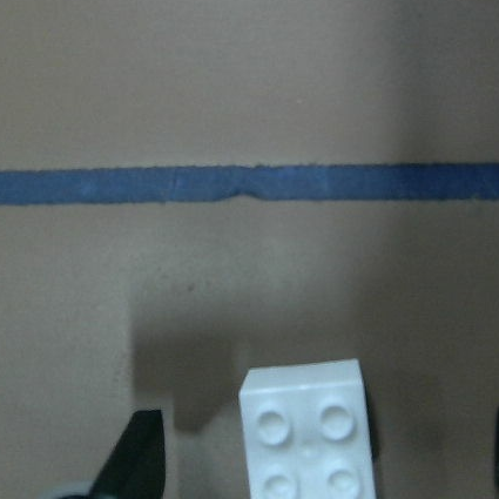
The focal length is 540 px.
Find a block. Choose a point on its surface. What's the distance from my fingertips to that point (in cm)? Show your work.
Where the fingertips would meet: at (332, 414), depth ≈ 16.0 cm
Block: at (304, 417), depth ≈ 13.7 cm
Forward = object depth − fingertip depth = 13.7 − 16.0 = -2.3 cm
Right of the fingertips ≈ -0.9 cm
Down from the fingertips ≈ -0.8 cm
Straight-line distance = √(forward² + right² + down²) = √((-2.3)² + (-0.9)² + (-0.8)²) = 2.6 cm
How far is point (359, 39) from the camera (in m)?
0.149
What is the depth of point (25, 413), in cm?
15.9
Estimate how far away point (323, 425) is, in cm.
13.6
